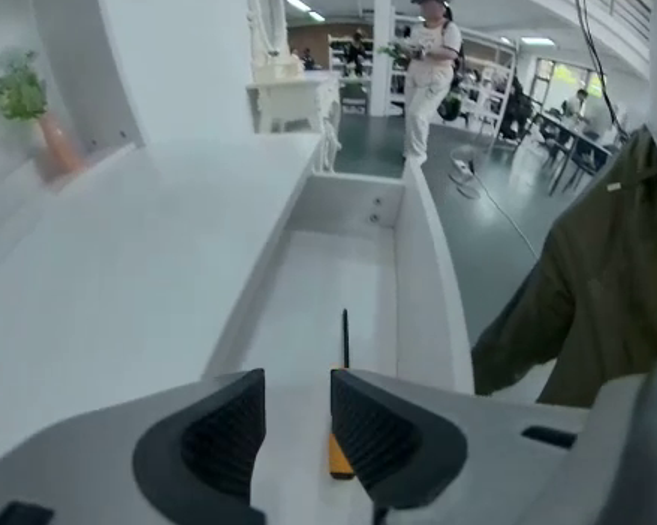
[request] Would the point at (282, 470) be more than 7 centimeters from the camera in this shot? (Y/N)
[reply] Y
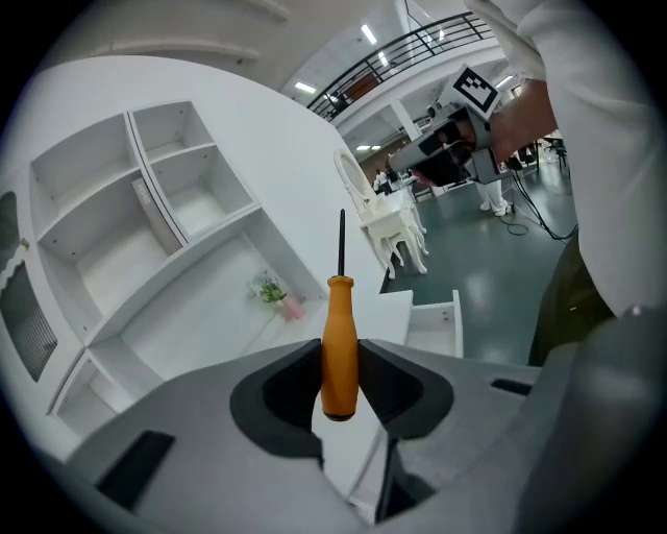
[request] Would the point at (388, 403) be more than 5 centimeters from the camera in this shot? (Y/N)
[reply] Y
